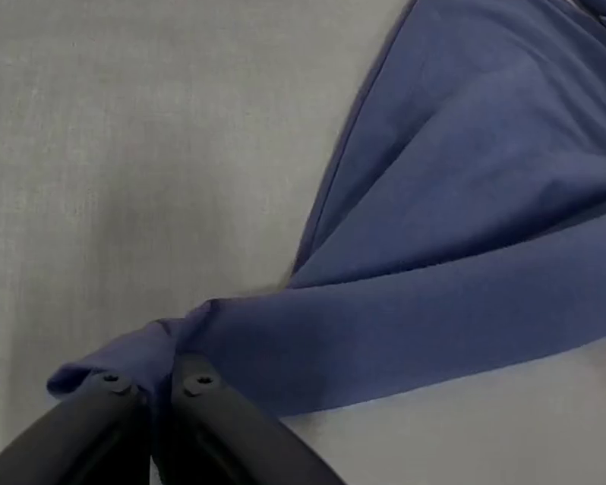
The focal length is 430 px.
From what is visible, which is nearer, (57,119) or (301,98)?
(57,119)

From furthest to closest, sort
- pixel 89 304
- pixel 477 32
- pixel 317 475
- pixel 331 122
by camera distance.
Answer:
pixel 477 32 → pixel 331 122 → pixel 89 304 → pixel 317 475

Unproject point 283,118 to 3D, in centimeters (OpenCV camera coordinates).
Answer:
(-0.7, -4.8, 16.6)

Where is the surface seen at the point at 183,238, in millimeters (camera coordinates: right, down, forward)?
(-38, -1, 133)

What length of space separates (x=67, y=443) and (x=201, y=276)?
72 millimetres

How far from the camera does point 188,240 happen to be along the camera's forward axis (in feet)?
0.438

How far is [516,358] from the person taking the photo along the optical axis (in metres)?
0.151

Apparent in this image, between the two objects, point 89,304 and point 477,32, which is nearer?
point 89,304

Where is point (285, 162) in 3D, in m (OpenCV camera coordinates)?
(-0.006, -0.029, 0.157)

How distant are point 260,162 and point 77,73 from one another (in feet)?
0.277

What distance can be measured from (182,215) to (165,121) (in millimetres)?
40

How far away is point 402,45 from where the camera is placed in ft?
0.670

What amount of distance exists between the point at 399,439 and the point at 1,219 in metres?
0.146

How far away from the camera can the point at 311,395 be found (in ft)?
0.409

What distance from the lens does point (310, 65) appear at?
7.27 inches

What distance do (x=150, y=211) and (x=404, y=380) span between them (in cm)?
9.9

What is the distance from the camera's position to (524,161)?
19.0 cm

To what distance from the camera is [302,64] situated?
0.602ft

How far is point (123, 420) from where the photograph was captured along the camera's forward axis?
76mm

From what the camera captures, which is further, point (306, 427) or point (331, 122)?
point (331, 122)

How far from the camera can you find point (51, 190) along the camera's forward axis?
12.5cm

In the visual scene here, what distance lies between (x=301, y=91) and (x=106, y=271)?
0.109 metres

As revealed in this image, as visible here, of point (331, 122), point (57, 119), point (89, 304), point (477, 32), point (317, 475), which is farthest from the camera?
point (477, 32)
